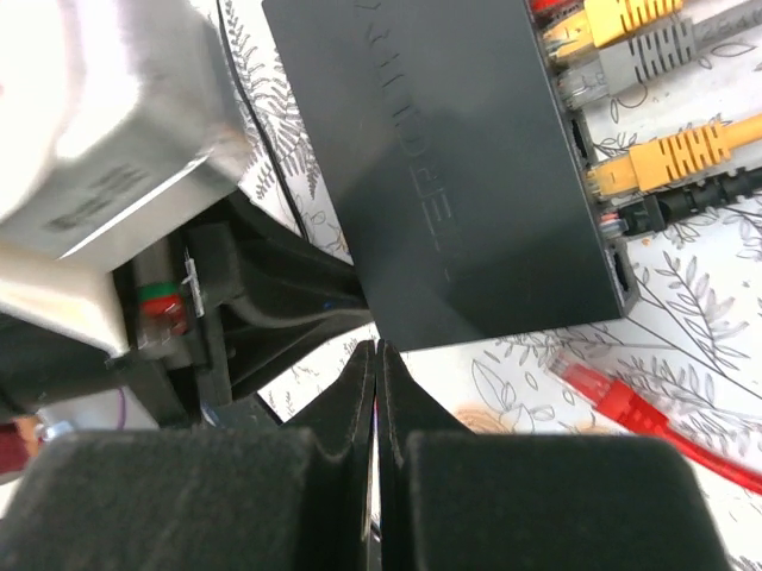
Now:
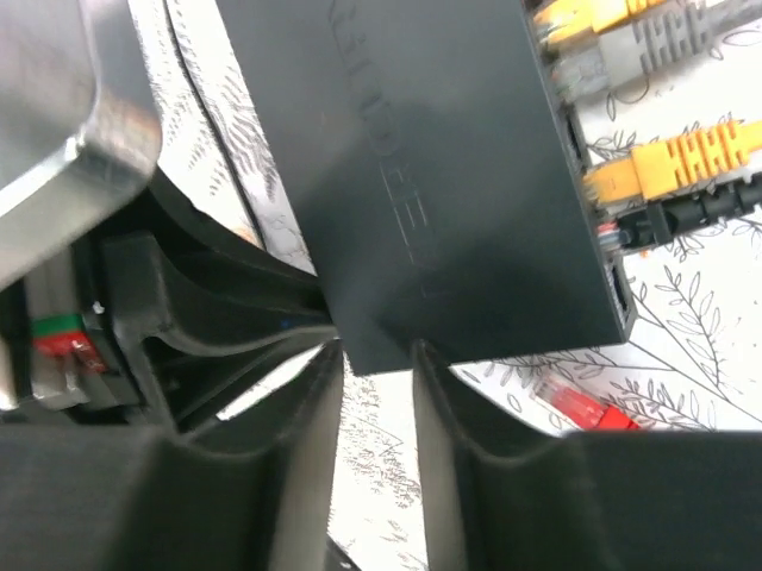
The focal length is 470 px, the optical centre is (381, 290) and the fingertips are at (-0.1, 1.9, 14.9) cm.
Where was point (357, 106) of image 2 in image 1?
[390, 114]
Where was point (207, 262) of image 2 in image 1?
[264, 251]
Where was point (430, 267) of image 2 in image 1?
[453, 253]
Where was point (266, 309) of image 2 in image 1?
[311, 292]
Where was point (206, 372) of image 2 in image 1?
[258, 345]
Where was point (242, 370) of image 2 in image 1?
[288, 345]
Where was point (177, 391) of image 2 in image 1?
[233, 359]
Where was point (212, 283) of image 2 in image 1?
[268, 268]
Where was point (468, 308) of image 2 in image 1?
[485, 290]
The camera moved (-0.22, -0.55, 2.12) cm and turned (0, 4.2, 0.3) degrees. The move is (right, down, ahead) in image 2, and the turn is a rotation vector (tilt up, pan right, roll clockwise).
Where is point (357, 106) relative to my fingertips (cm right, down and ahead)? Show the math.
In image 1: (390, 114)
Lens distortion: small
With the camera's turn undone = (390, 114) rotated by (0, -4.2, -0.3) degrees = (355, 114)
Shift in y = 114 − 106 = 8 px, too small to triangulate
Depth by eye ≈ 14.6 cm
Right of the camera = (x − centre x) × depth / focal length = (357 − 381) × 14.6 / 470 = -0.7 cm
Down from the camera = (y − centre y) × depth / focal length = (106 − 290) × 14.6 / 470 = -5.7 cm
Offset = (right, down, depth) − fingertips = (-0.7, -5.7, 14.6) − (-0.1, 1.9, 14.9) = (-0.6, -7.6, -0.3) cm
Between the fingers? no
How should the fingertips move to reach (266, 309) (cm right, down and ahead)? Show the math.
In image 1: (311, 292)
Lens distortion: small, but the parallax is too slight for a reliable depth
Depth by eye ≈ 15.3 cm
Right of the camera = (x − centre x) × depth / focal length = (266 − 381) × 15.3 / 470 = -3.7 cm
Down from the camera = (y − centre y) × depth / focal length = (309 − 290) × 15.3 / 470 = 0.6 cm
Offset = (right, down, depth) − fingertips = (-3.7, 0.6, 15.3) − (-0.1, 1.9, 14.9) = (-3.6, -1.3, 0.4) cm
Between the fingers? maybe
